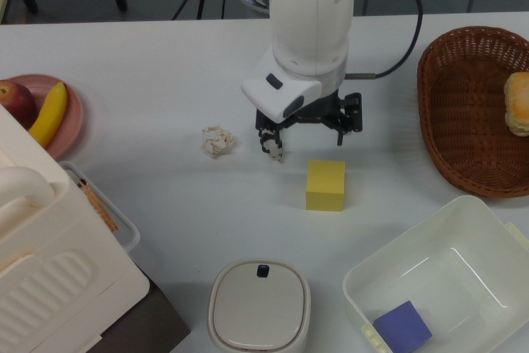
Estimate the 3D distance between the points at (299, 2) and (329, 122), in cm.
24.9
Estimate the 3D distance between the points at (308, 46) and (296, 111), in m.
0.141
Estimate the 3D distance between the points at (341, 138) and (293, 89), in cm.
19.9
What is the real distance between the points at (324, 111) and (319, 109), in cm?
1.1
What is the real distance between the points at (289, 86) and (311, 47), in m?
0.065
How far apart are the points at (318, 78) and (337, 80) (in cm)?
3.5
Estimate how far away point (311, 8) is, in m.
0.529
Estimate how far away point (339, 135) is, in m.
0.807
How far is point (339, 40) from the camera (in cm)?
58.5
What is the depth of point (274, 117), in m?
0.636
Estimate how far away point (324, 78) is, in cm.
63.2
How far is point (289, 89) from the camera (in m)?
0.628
